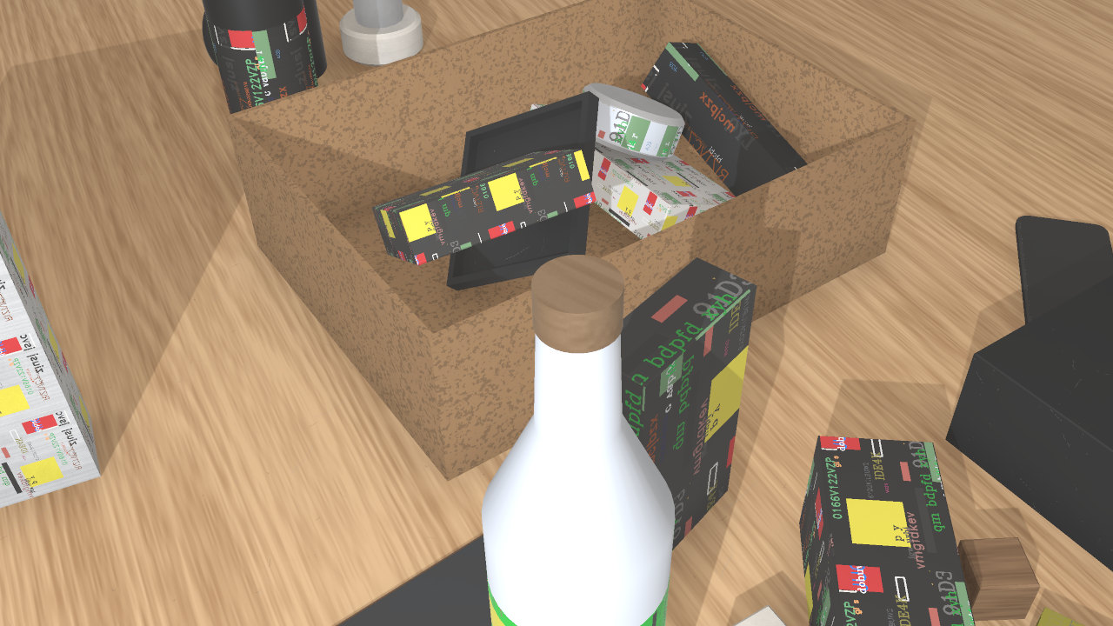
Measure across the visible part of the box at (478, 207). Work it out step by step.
Actual span ≈ 14.4 cm
Endpoints: (382, 240), (587, 170)
Span in pixels = √((587 − 382)² + (240 − 170)²) = 217 px
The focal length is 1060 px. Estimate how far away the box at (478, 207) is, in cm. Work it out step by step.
Depth = focal length × actual span ÷ span in pixels = 1060 × 14.4 ÷ 217 = 70.3 cm
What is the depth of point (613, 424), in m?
0.372
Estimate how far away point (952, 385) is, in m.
0.728
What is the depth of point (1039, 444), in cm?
62.3
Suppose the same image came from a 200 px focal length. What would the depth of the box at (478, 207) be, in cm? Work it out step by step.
Depth = focal length × actual span ÷ span in pixels = 200 × 14.4 ÷ 217 = 13.3 cm
